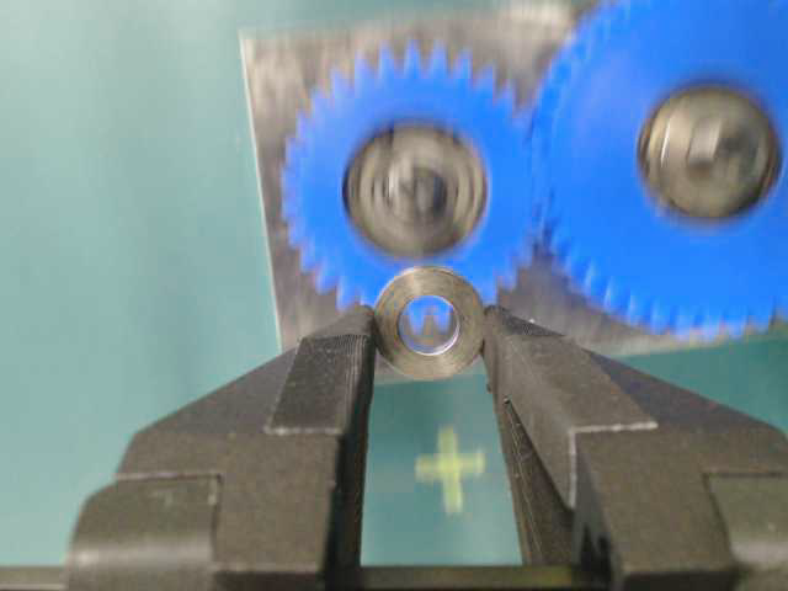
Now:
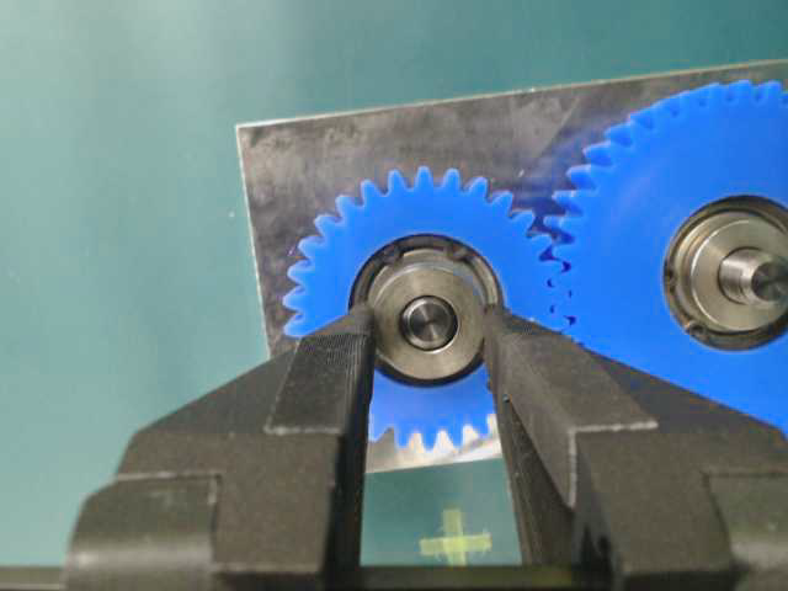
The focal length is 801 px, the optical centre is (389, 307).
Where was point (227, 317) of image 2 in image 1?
[231, 236]
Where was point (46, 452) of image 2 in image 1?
[57, 368]
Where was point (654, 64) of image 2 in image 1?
out of view
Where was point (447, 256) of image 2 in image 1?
[436, 137]
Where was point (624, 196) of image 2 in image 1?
[599, 80]
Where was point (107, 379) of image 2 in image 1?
[117, 297]
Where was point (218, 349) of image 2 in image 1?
[223, 268]
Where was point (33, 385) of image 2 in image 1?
[47, 303]
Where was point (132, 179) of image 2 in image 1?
[144, 104]
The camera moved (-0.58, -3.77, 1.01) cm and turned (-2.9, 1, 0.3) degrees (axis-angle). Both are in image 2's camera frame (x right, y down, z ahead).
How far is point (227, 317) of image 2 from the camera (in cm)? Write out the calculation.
In image 1: (231, 236)
Lens distortion: small
Corrected for the turn = (231, 236) rotated by (2.9, -1, -0.3) degrees = (215, 195)
Disparity in y = 195 − 317 = -122 px
Pixels from centre = 195 − 307 = -112 px
Depth = (focal length × move down − pixels from centre × move ahead) ÷ disparity = (801 × (-3.77) − (-112) × 1.01) ÷ (-122) = (-3019.77 − (-113.12)) ÷ (-122) = -2906.65 ÷ (-122) = 23.8 cm
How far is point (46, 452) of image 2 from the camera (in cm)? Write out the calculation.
In image 1: (57, 368)
Lens distortion: small
Corrected for the turn = (57, 368) rotated by (2.9, -1, -0.3) degrees = (42, 329)
Disparity in y = 329 − 452 = -123 px
Pixels from centre = 329 − 307 = 22 px
Depth = (focal length × move down − pixels from centre × move ahead) ÷ disparity = (801 × (-3.77) − 22 × 1.01) ÷ (-123) = (-3019.77 − 22.22) ÷ (-123) = -3041.99 ÷ (-123) = 24.7 cm
